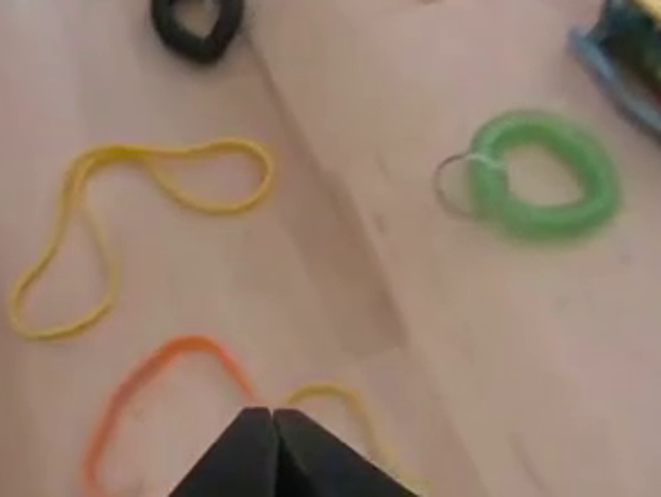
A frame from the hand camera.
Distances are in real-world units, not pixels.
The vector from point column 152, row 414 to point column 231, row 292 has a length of 5.0 cm.
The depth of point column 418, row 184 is 27.0 cm.
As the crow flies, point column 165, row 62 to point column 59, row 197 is 7.7 cm.
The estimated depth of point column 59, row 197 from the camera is 26.9 cm.
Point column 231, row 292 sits 24.6 cm from the camera.
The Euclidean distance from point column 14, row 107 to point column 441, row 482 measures 22.3 cm.
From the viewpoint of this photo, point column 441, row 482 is 21.1 cm away.
